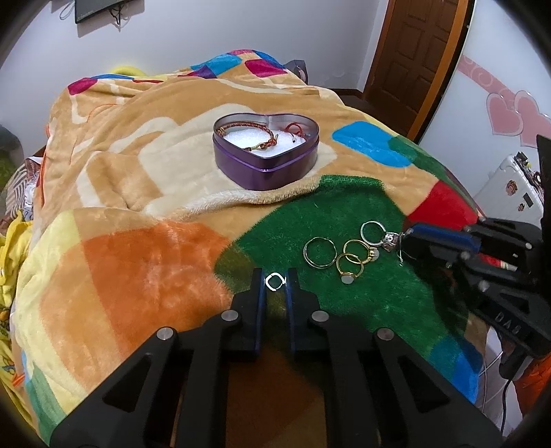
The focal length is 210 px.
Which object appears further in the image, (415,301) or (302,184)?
(302,184)

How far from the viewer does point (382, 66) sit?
139.0 centimetres

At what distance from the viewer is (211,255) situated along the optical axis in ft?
0.422

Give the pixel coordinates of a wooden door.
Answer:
(413,52)

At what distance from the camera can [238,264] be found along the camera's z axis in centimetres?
12.5

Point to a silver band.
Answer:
[320,257]

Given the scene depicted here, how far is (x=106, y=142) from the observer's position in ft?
0.640

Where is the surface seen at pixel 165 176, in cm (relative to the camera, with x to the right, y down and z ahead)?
(-10.1, -4.2, 17.3)

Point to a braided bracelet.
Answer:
(251, 136)

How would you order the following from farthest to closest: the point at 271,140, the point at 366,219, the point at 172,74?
1. the point at 172,74
2. the point at 271,140
3. the point at 366,219

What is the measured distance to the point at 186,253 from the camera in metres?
0.127

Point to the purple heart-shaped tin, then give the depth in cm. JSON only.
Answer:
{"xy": [265, 172], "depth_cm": 15.1}

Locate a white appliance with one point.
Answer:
(510,186)

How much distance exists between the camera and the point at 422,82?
112.8 cm

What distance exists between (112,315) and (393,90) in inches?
85.48

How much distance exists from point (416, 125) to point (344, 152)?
1.080 m

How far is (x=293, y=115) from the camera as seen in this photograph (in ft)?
0.674

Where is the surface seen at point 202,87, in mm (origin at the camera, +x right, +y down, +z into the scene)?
(-108, -199, 253)

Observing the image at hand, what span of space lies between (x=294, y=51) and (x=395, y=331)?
5.768 ft

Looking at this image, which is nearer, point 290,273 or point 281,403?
point 281,403

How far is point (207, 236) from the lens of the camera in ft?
0.451

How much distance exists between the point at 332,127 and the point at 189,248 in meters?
0.227

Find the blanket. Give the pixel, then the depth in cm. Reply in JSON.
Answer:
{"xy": [344, 310], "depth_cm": 11.1}
